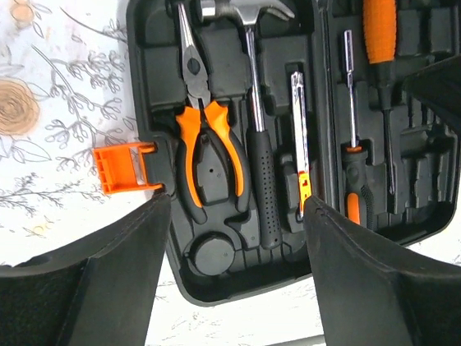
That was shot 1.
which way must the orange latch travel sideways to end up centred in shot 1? right
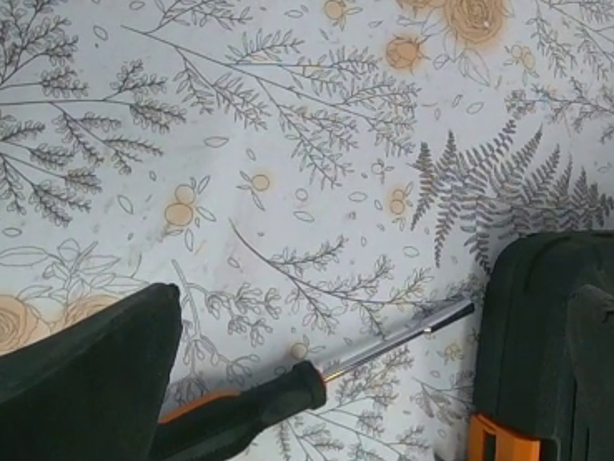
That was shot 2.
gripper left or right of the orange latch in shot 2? left
